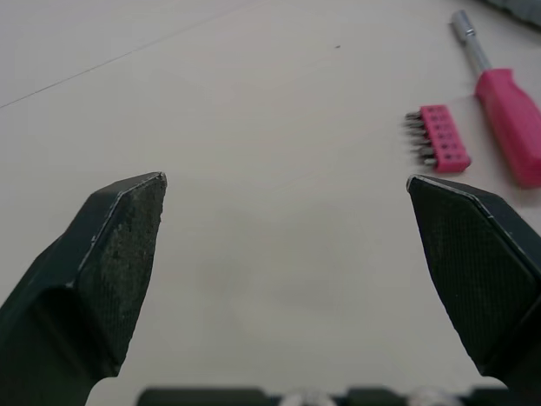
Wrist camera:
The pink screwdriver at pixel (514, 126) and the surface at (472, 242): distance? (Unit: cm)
15.5 centimeters
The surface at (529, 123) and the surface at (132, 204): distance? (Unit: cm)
20.6 centimeters
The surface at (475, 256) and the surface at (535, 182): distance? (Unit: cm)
13.8 centimeters
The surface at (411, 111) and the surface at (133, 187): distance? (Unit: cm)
19.9 centimeters
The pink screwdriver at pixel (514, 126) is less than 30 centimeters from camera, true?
yes
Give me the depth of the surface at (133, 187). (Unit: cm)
7.6 centimeters
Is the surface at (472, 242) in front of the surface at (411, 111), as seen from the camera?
yes
